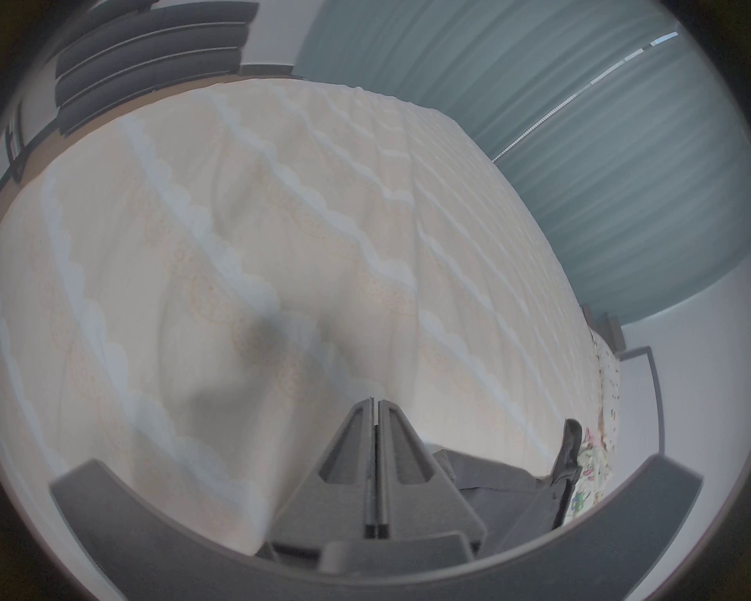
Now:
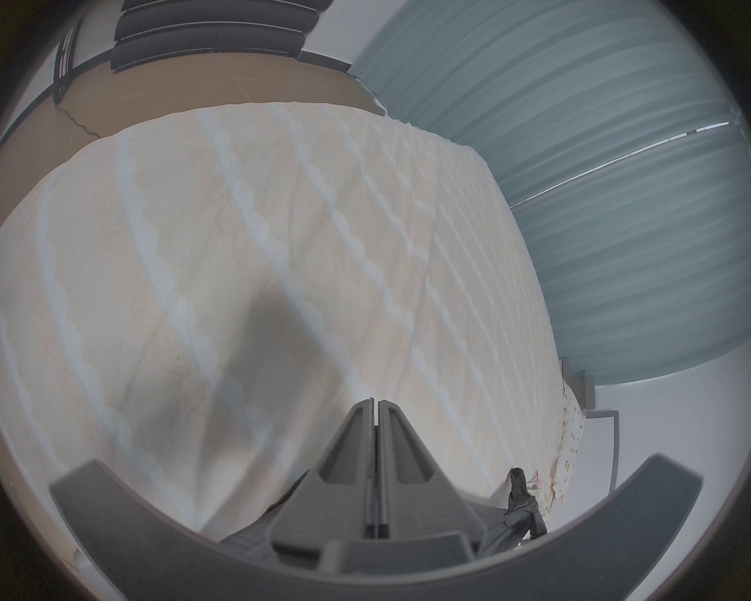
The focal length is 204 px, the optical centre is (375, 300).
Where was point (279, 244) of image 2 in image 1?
[202, 210]
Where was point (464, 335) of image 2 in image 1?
[484, 289]
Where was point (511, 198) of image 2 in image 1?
[491, 151]
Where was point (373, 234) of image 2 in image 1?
[333, 181]
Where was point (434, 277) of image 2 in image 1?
[427, 224]
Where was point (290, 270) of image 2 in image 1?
[218, 237]
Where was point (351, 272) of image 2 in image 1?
[308, 226]
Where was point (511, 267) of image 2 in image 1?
[511, 214]
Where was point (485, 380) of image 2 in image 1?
[521, 339]
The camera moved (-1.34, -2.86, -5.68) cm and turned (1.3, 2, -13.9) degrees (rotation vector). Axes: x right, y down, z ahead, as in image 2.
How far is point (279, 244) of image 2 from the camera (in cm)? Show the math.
In image 1: (202, 210)
Lens distortion: too large to triangulate
Estimated depth ≈ 14.2 cm
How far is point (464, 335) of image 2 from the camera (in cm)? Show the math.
In image 1: (484, 289)
Lens distortion: too large to triangulate
Estimated depth ≈ 26.9 cm
